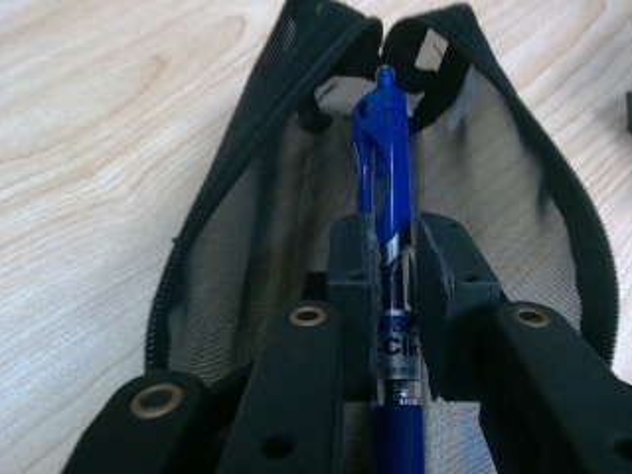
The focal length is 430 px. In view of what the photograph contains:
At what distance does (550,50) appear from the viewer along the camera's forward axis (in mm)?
214

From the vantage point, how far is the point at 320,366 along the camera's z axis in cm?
6.2

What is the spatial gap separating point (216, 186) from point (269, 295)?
0.078 m

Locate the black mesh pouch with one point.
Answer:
(232,237)

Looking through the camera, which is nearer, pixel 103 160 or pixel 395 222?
pixel 395 222

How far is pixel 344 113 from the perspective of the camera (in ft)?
0.623

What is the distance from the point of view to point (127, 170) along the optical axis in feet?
0.570

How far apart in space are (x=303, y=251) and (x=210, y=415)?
0.105 metres

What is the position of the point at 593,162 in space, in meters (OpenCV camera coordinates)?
(0.132, -0.035, 0.192)

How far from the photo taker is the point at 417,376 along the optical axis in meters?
0.094

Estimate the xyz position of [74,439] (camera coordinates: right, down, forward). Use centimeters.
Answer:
(-7.6, 6.4, 14.1)

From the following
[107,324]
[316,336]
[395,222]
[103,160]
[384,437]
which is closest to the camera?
[316,336]

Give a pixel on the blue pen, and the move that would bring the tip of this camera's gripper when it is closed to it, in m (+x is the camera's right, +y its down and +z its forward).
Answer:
[388,168], offset (0.001, -0.027, 0.011)

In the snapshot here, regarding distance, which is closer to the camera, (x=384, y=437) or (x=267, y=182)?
(x=384, y=437)

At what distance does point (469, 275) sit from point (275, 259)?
0.098 m

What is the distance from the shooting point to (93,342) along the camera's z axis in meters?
0.151

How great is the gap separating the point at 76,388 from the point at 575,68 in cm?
26.2

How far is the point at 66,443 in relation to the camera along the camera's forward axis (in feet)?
0.460

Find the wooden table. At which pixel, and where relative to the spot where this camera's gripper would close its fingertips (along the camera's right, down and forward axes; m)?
(54, 127), offset (-0.123, -0.051, 0.066)

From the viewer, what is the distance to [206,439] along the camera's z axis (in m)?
0.063
